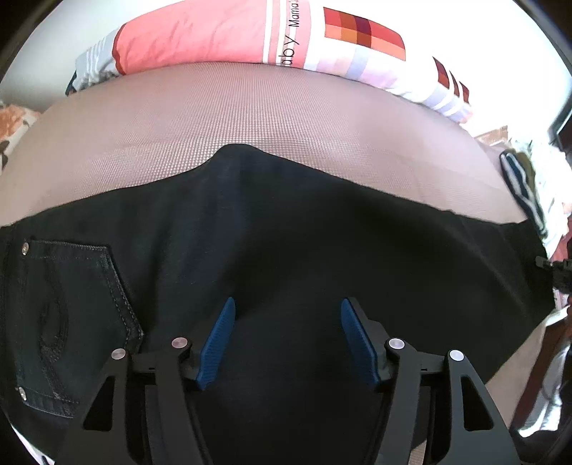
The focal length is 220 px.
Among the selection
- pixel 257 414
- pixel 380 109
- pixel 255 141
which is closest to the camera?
pixel 257 414

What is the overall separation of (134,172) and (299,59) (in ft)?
1.071

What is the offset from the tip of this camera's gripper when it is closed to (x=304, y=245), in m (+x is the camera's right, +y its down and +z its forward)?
(0.012, -0.032, 0.015)

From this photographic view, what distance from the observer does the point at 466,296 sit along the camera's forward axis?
0.510ft

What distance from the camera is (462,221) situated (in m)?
0.201

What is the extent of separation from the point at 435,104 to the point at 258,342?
594 millimetres

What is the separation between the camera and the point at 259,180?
0.506 ft

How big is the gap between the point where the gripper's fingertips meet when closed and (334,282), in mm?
33

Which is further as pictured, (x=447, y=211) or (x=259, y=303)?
(x=447, y=211)

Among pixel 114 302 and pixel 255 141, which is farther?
pixel 255 141

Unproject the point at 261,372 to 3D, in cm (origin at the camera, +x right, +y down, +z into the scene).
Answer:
(-1.4, 7.4, 10.8)

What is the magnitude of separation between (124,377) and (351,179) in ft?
0.717

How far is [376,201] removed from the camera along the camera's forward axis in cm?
16.7

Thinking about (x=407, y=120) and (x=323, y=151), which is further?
(x=407, y=120)

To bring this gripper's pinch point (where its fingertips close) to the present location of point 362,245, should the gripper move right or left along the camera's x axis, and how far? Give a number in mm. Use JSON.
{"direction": "right", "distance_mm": 56}

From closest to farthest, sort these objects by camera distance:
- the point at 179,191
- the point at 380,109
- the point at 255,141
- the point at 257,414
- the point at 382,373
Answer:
the point at 382,373 → the point at 257,414 → the point at 179,191 → the point at 255,141 → the point at 380,109

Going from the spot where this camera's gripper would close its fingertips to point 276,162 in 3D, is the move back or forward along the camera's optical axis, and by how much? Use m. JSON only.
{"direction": "forward", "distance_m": 0.032}

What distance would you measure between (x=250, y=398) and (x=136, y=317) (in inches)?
3.24

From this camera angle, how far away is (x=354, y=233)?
0.513ft

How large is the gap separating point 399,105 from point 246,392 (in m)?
0.492

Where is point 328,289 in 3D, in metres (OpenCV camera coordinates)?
(0.026, 0.031, 0.136)

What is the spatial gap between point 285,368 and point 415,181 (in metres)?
0.243

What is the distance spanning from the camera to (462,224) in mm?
198

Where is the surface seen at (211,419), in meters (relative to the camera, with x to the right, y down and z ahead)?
(-0.043, 0.101, 0.088)

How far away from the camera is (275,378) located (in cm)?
10.7

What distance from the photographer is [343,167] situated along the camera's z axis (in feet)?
0.675

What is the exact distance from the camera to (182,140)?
185mm
